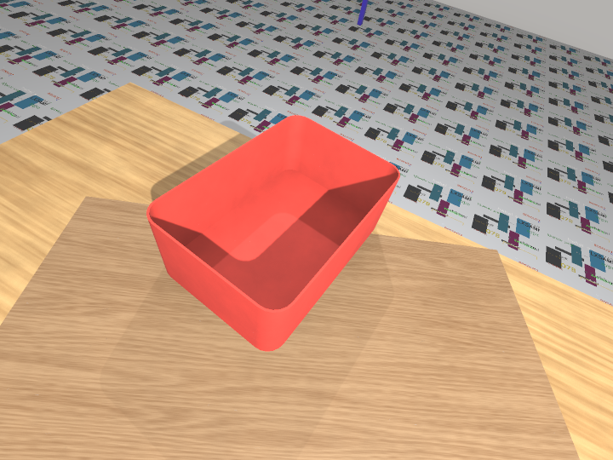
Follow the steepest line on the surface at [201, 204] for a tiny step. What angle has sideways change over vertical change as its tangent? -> 0 deg.
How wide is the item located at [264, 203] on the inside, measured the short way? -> 16 cm.
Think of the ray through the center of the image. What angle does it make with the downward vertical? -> 39 deg.
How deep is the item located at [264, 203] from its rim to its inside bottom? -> 9 cm.
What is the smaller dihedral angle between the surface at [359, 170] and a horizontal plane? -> 90 deg.
